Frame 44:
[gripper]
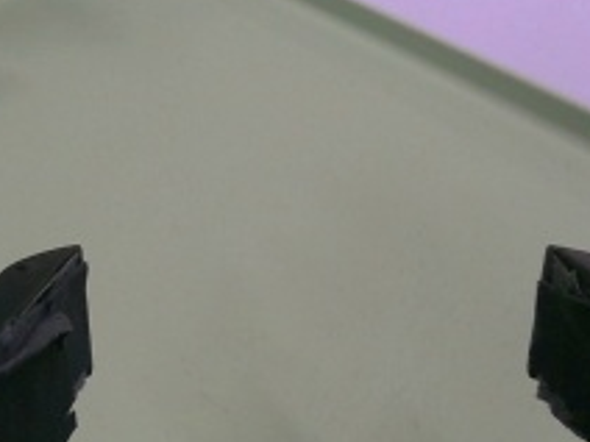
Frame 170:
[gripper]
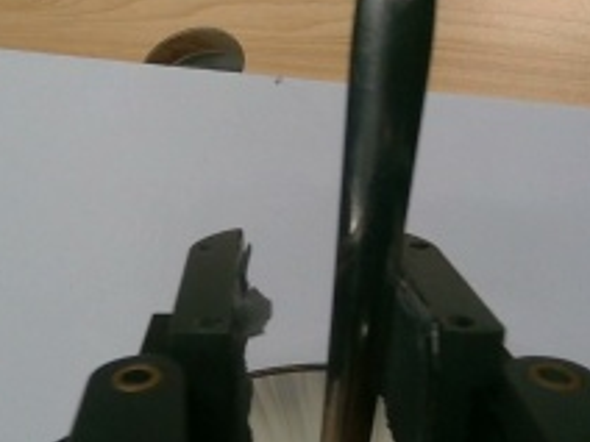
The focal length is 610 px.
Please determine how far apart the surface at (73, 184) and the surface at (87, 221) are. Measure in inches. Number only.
0.7
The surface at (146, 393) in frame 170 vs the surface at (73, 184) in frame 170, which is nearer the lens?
surface at (146, 393) in frame 170
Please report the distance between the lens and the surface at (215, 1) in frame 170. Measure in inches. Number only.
11.5
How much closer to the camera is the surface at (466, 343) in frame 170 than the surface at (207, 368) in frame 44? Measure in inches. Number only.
4.5
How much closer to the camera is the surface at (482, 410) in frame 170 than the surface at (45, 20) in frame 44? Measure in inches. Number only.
10.0
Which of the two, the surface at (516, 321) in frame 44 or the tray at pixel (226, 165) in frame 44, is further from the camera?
tray at pixel (226, 165) in frame 44
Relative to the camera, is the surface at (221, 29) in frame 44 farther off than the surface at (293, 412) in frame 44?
yes
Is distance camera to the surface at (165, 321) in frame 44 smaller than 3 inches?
no
